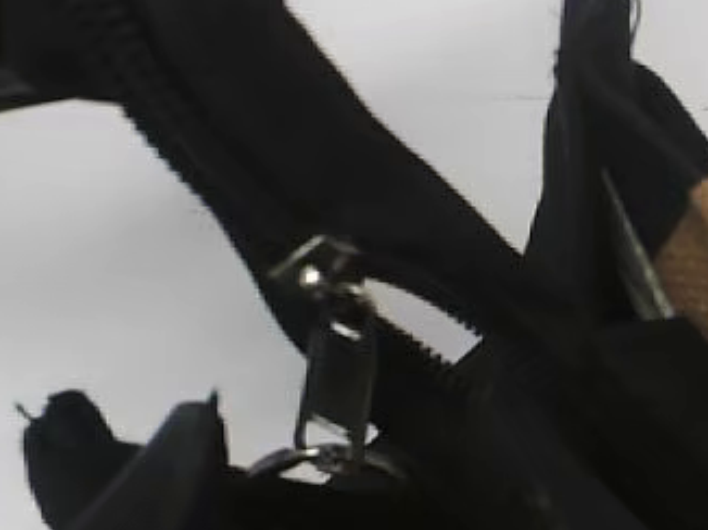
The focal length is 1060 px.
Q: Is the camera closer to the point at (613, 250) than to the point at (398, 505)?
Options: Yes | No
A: No
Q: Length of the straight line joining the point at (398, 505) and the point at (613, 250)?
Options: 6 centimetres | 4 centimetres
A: 6 centimetres
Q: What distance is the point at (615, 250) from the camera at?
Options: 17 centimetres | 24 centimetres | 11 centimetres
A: 17 centimetres
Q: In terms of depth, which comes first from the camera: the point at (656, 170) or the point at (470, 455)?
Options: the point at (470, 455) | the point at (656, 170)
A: the point at (470, 455)
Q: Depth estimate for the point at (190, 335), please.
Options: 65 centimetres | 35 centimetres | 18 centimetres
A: 35 centimetres
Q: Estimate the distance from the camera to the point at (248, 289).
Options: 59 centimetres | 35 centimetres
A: 35 centimetres
